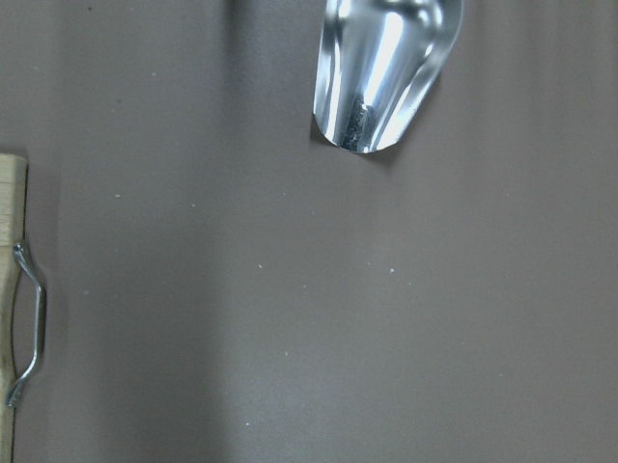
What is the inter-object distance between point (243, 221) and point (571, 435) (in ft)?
1.031

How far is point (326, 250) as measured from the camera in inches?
13.65

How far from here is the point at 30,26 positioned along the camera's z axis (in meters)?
0.333

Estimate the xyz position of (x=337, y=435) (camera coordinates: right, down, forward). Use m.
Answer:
(0.021, 0.158, 0.344)

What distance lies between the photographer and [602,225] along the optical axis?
1.201 feet

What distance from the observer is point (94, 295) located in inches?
13.04

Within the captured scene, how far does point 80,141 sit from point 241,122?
12.1cm

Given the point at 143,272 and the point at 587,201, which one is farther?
the point at 587,201

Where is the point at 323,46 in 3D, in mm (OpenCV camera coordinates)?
(10, -137, 332)

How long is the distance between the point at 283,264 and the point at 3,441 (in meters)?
0.234

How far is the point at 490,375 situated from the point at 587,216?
15.3 cm

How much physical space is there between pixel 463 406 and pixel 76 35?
41.3cm

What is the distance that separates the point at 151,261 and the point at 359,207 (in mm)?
164

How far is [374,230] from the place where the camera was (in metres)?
0.350

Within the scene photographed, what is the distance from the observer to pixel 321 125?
0.339 metres

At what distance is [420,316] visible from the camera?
35.1cm

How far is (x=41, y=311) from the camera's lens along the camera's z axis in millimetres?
325

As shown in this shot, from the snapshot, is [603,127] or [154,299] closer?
[154,299]

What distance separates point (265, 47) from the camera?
0.347 meters

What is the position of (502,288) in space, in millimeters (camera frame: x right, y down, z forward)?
(154, 47, 358)

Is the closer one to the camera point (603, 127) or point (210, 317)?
point (210, 317)
